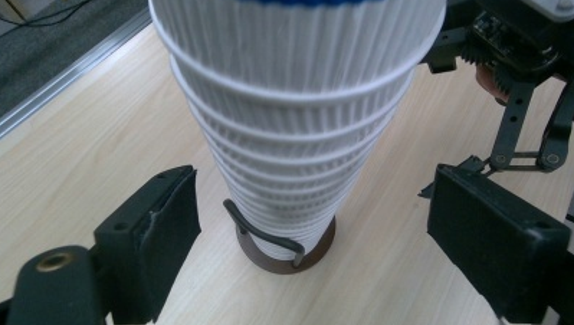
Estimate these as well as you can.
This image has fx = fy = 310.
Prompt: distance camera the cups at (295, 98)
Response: 0.079 meters

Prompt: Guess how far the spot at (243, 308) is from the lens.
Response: 0.310 meters

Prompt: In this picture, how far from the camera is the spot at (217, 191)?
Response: 0.358 meters

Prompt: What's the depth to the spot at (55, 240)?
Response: 0.326 meters

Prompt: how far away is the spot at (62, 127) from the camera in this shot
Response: 0.382 meters

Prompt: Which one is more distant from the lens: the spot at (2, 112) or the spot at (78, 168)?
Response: the spot at (2, 112)

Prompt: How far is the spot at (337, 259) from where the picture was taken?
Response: 0.334 meters

